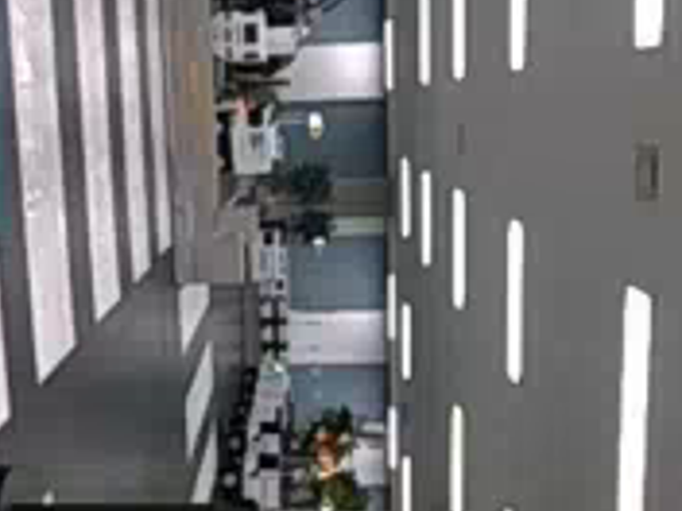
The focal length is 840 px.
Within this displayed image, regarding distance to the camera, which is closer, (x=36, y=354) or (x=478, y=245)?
(x=36, y=354)

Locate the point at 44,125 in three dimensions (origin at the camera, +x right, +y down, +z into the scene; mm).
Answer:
(-1213, -533, 3299)

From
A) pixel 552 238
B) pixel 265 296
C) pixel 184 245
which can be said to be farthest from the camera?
pixel 265 296

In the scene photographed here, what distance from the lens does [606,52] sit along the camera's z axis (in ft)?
15.443

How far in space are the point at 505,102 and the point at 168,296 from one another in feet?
9.930

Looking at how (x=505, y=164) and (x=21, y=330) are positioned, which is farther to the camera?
(x=505, y=164)

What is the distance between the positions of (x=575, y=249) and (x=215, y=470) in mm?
5045

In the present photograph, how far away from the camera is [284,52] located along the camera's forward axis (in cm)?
966.9

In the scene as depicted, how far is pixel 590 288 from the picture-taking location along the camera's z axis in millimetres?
5024

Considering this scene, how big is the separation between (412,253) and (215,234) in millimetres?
3652

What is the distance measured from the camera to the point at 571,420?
5431 mm

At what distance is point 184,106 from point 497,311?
3.126 meters

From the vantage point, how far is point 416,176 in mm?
10112

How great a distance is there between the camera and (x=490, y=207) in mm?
7516

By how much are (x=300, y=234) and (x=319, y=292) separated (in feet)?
2.730

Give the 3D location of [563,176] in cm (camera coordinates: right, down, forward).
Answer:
(135.8, -49.9, 550.1)

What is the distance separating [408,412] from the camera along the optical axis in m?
10.242

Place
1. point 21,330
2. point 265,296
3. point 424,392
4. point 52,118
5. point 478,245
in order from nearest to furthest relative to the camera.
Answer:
1. point 21,330
2. point 52,118
3. point 478,245
4. point 424,392
5. point 265,296

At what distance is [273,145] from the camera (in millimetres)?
9443

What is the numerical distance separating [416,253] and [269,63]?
9.318ft

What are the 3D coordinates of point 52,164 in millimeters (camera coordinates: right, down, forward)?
(-1218, -385, 3409)

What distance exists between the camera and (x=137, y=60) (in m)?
5.282
